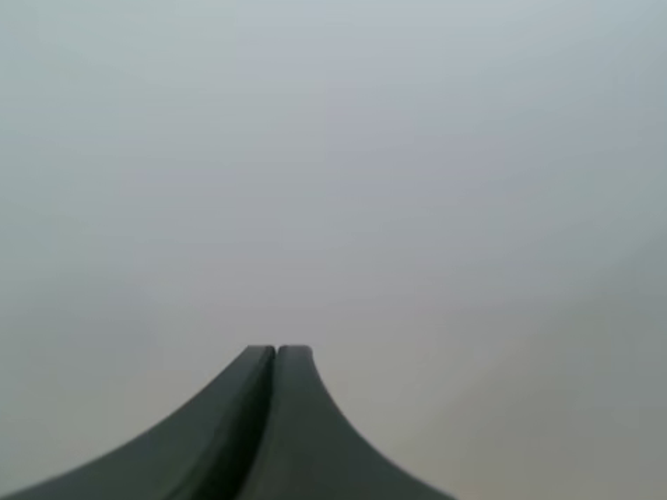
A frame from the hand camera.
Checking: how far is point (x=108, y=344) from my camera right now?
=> That's 21.3in.
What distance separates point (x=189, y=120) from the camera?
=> 19.1in, roughly.
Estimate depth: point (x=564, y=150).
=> The depth is 19.2in.
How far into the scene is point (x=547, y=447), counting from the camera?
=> The camera is 21.5in from point (x=547, y=447).
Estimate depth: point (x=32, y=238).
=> That's 20.4in.
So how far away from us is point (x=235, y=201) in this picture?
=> The camera is 19.9in from point (x=235, y=201).
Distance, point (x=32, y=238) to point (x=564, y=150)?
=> 19.9in
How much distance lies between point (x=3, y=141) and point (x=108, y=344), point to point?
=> ~8.4in
